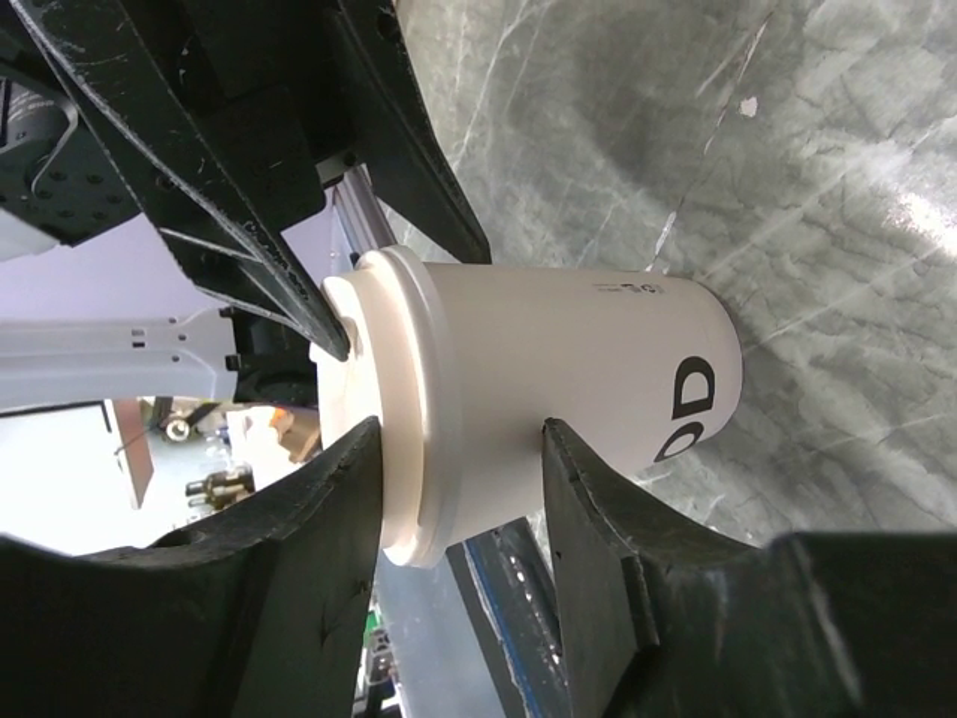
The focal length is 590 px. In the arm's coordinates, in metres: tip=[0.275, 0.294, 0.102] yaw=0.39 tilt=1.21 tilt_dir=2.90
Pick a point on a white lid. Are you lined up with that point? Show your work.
White lid: at (397, 374)
Where the gripper would land if it went straight down: (647, 395)
Gap right in the image ~ -0.001 m
Gap up in the image ~ 0.017 m
Image right, in the arm's axes = (cos(yaw), sin(yaw)) = (cos(0.39), sin(0.39)) = (0.925, 0.380)
Image up, in the arm's axes = (-sin(yaw), cos(yaw)) = (-0.380, 0.925)
Move = gap right * image right + gap up * image up = -0.001 * (0.925, 0.380) + 0.017 * (-0.380, 0.925) = (-0.007, 0.015) m
Target = tip + move = (0.275, 0.294) + (-0.007, 0.015) = (0.268, 0.309) m
Length of the move = sqrt((-0.007)**2 + 0.015**2) = 0.017 m
Lined up (within 0.02 m)? 0.017 < 0.02, so yes
